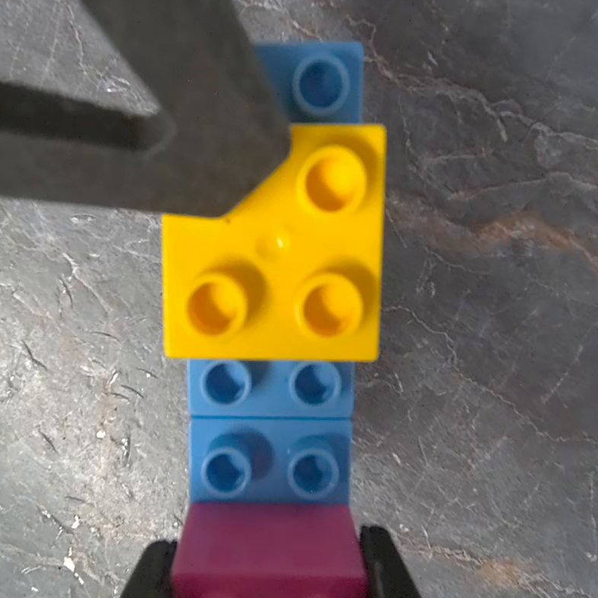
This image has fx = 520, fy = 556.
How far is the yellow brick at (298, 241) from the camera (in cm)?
7.6
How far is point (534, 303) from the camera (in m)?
0.170
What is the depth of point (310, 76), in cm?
8.7
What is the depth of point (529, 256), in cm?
16.8
